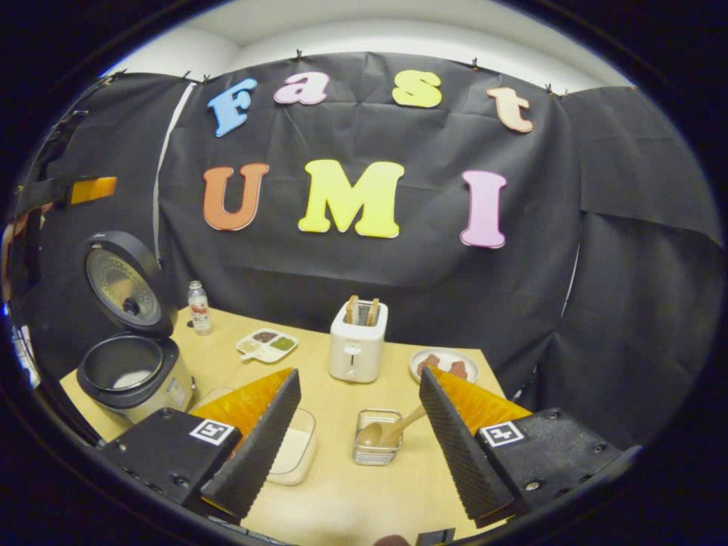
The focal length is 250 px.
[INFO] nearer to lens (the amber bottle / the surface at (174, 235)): No amber bottle visible
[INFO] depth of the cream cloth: No cream cloth in this image
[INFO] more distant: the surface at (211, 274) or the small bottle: The surface at (211, 274)
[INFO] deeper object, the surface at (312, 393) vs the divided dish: The divided dish
